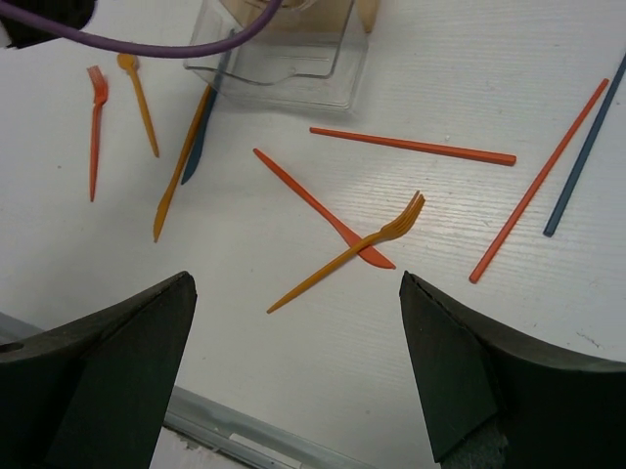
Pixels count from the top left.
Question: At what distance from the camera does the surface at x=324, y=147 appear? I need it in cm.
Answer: Depth: 37.4 cm.

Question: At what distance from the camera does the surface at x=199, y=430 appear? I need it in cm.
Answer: Depth: 37.4 cm.

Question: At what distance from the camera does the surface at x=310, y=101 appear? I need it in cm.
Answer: Depth: 37.9 cm.

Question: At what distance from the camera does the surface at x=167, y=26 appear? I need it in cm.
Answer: Depth: 47.7 cm.

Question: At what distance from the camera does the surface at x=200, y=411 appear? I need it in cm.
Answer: Depth: 38.1 cm.

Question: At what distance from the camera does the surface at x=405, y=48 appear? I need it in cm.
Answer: Depth: 35.9 cm.

